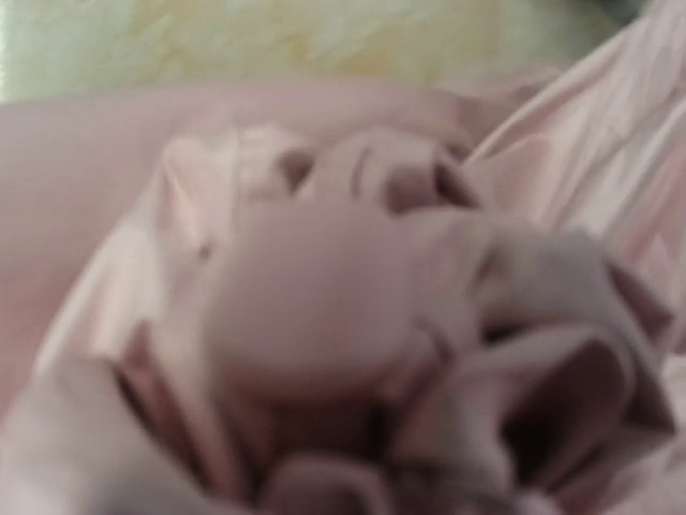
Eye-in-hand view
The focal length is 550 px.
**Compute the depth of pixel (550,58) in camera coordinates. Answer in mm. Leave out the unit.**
299

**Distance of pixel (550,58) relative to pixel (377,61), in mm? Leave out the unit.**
112

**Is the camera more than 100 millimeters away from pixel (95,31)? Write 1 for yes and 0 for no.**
1

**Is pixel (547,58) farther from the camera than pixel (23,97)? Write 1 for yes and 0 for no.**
1

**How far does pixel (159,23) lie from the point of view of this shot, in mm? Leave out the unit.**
234

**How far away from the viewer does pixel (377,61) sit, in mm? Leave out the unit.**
267

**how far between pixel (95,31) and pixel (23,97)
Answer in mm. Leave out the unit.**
44

